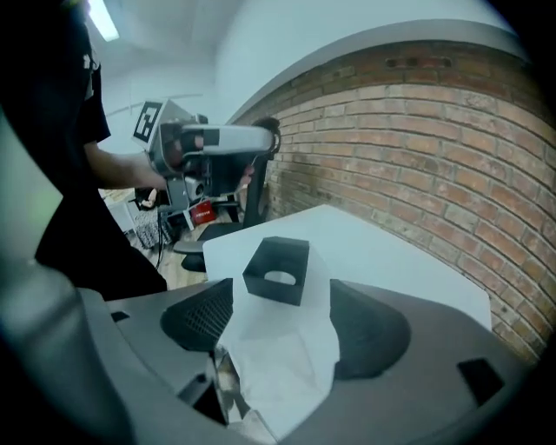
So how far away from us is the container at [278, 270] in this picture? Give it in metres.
around 0.329 m

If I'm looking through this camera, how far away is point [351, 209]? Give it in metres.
around 0.561 m

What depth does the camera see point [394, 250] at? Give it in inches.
around 13.6 in

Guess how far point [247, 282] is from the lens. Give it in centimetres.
around 24.4 cm

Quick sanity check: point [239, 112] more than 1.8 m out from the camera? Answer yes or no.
no

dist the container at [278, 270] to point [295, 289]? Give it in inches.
around 4.7 in

